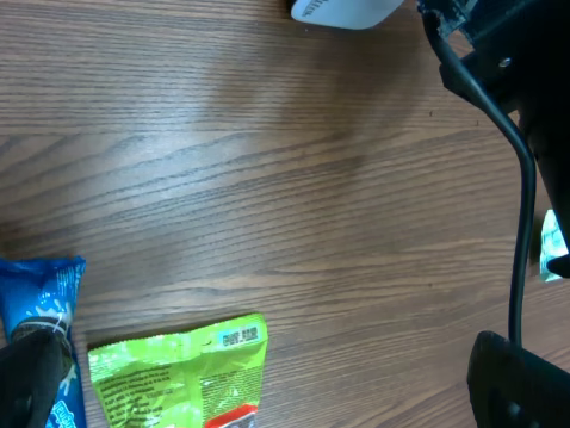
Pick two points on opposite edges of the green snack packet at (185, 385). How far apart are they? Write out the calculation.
Physical span ≈ 13.1 cm
Edge pixels: (101, 403), (261, 369)
Apparent span = √((261 - 101)² + (403 - 369)²) = 164 px
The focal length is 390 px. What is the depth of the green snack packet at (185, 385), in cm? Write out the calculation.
Depth = focal length · physical span / apparent span = 390 · 13.1 / 164 = 31.2 cm
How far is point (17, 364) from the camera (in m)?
0.08
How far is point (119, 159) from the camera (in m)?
0.29
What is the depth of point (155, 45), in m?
0.30
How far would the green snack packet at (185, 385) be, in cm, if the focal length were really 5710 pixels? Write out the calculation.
Depth = focal length · physical span / apparent span = 5710 · 13.1 / 164 = 456.1 cm
